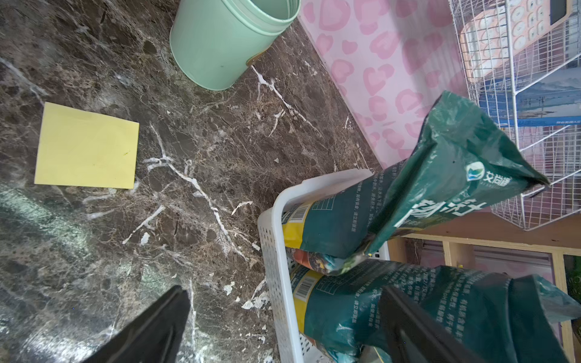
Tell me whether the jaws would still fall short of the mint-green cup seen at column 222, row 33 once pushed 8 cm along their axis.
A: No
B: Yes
B
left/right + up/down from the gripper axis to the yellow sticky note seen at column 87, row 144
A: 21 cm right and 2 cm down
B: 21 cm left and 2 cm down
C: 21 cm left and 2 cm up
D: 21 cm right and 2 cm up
C
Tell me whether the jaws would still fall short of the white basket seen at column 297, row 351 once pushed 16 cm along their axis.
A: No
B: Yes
A
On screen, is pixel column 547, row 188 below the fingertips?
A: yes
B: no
B
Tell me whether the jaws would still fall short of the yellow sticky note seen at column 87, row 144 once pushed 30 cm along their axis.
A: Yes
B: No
B
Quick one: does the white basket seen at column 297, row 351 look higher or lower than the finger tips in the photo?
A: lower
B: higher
A
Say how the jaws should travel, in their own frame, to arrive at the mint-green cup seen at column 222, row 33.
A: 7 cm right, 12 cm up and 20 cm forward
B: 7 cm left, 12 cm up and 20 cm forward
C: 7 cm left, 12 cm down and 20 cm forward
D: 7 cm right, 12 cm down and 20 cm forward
B
